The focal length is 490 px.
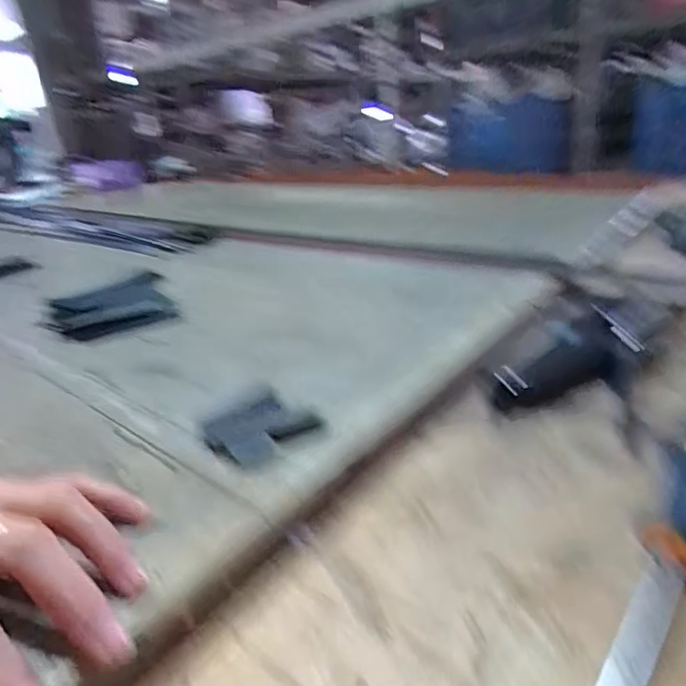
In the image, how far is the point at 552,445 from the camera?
0.930 ft

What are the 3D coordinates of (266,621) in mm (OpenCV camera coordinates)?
(-32, 116, 203)

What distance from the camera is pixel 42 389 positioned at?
0.378 m

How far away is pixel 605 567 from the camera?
0.209 metres

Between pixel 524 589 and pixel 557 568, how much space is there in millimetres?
20

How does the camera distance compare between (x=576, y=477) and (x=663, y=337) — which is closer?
(x=576, y=477)

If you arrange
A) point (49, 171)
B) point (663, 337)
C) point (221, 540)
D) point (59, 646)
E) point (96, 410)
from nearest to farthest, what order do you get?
point (59, 646) < point (221, 540) < point (96, 410) < point (663, 337) < point (49, 171)

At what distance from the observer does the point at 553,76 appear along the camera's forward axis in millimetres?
2071

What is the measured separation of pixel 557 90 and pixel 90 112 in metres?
2.173

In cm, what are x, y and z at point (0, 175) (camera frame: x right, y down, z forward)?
(-142.8, -70.0, 203.6)

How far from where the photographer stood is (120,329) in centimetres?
46.6

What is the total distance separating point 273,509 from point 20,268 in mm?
694

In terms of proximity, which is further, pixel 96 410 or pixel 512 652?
pixel 96 410

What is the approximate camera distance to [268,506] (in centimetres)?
24.2

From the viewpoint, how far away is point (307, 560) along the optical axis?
22.8 centimetres

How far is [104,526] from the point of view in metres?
0.201

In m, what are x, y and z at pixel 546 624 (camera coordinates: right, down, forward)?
(0.080, 0.111, 0.193)

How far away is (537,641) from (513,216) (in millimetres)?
1085

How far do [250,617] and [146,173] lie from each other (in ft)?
7.134

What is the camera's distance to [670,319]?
1.299ft

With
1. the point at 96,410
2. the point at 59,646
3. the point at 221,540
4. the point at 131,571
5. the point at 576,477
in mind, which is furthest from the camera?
the point at 96,410

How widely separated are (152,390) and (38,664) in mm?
202

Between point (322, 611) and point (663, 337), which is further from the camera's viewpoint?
point (663, 337)
